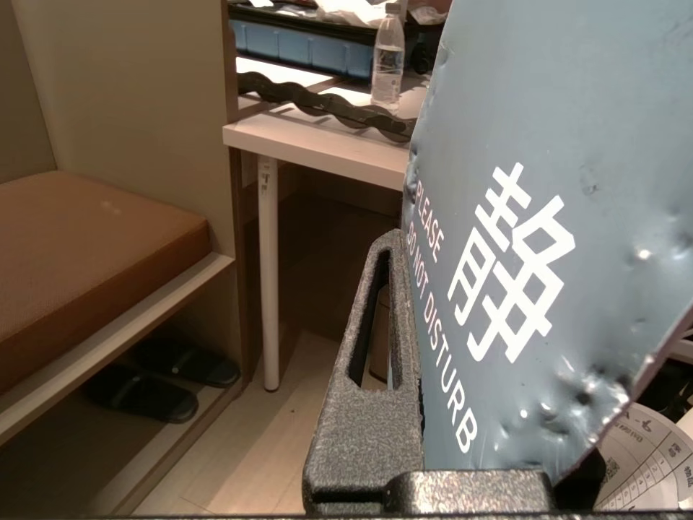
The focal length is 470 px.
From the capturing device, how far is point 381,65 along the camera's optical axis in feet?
3.051

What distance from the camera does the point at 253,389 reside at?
1255 mm

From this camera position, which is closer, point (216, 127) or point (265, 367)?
point (216, 127)

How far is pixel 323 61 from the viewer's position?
1.175m

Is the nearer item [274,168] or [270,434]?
[274,168]

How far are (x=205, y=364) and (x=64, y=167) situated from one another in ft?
1.848

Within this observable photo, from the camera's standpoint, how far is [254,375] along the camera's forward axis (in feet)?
4.240

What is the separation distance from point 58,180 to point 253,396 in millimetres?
679

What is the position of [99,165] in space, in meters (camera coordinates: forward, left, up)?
(1.064, 0.540, 0.207)

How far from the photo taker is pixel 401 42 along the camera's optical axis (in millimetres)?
920

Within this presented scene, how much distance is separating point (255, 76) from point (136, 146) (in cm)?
28.5

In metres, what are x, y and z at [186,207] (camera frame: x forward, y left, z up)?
(1.019, 0.338, 0.109)

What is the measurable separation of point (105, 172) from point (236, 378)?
56.7 centimetres

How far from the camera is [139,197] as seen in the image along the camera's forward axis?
3.416ft

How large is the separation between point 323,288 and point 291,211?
0.515 meters

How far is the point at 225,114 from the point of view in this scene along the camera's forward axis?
86.8cm

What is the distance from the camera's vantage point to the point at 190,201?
39.61 inches

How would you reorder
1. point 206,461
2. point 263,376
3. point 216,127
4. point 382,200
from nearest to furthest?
point 216,127 < point 206,461 < point 263,376 < point 382,200

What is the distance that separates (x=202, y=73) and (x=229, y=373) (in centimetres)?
70.1

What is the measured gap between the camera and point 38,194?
0.998 meters

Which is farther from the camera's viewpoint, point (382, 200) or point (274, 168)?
point (382, 200)

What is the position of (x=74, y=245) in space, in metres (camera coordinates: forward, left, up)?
(0.858, 0.480, 0.025)

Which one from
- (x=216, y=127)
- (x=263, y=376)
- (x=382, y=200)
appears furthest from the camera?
(x=382, y=200)
